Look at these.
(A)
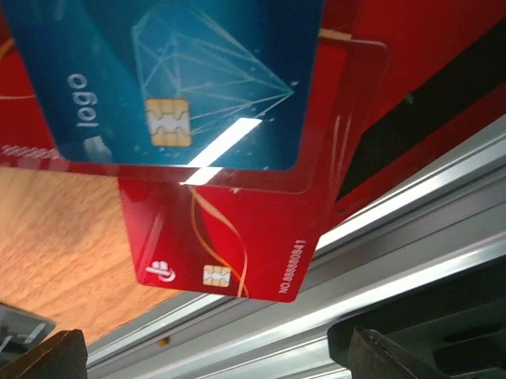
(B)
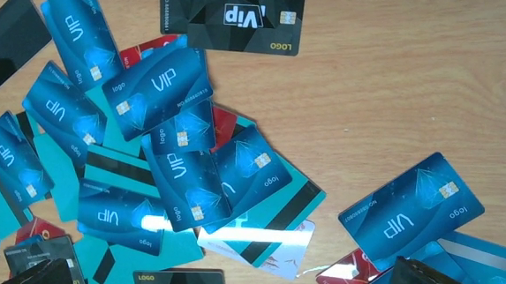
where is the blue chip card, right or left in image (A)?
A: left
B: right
A
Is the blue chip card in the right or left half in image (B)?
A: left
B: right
B
